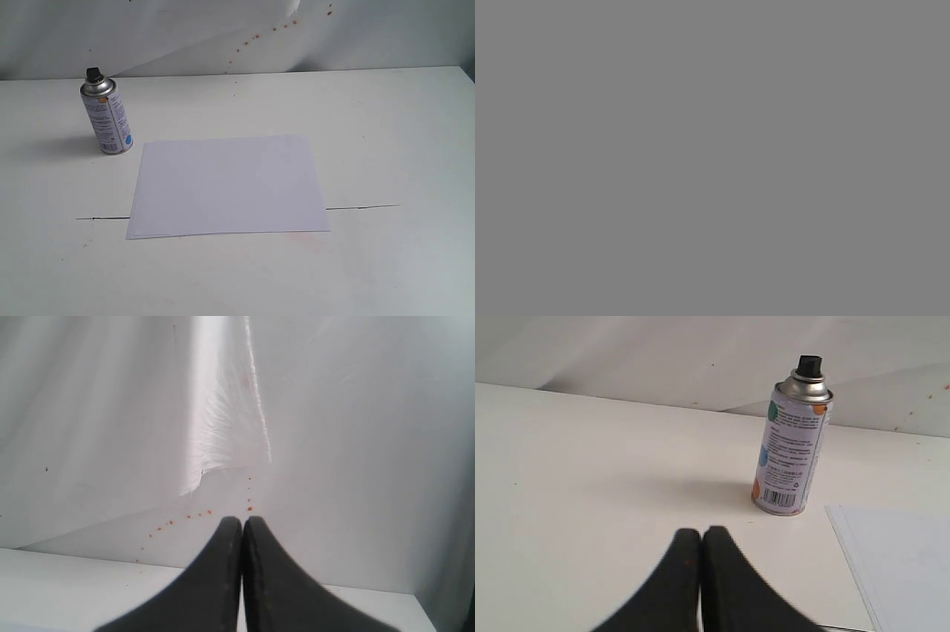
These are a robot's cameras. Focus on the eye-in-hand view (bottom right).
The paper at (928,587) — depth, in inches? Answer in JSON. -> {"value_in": 16}
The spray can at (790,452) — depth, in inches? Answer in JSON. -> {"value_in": 18}
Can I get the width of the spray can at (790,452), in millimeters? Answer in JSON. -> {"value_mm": 58}
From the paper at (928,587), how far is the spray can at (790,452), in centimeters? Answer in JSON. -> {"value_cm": 17}
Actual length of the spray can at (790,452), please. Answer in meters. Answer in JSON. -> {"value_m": 0.17}
